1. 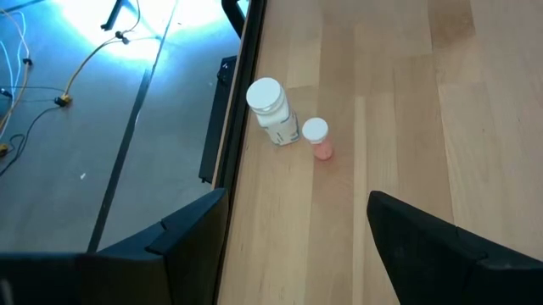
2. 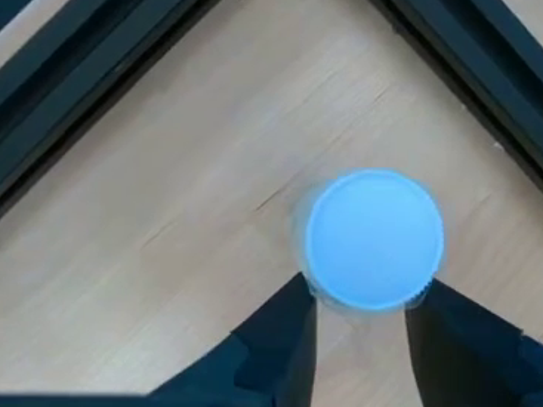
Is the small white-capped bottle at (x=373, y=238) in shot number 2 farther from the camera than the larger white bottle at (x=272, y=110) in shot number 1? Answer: no
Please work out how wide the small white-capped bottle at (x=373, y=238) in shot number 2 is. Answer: 2.5 cm
